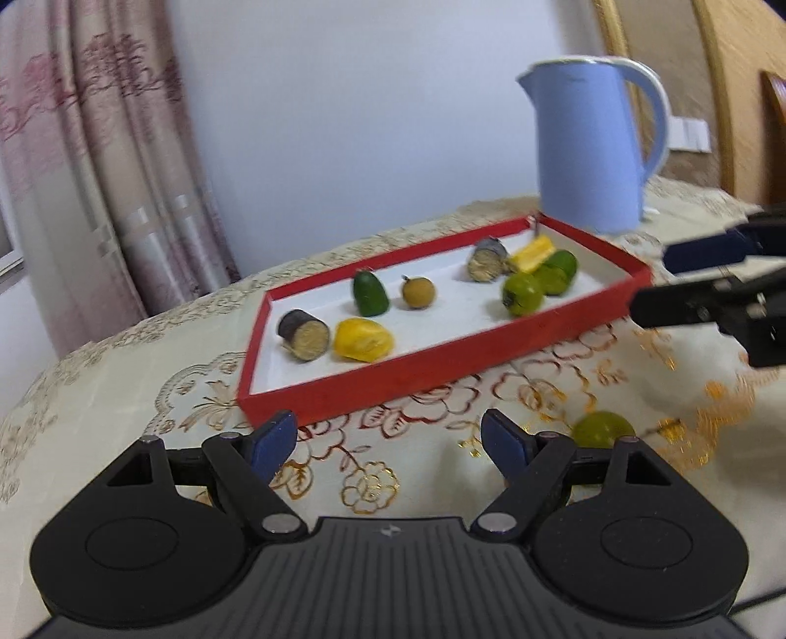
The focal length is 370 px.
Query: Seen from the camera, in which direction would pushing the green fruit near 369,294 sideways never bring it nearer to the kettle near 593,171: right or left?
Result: Left.
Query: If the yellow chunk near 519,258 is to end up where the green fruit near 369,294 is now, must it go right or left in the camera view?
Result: Left.
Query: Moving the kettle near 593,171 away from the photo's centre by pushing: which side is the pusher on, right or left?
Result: Left.
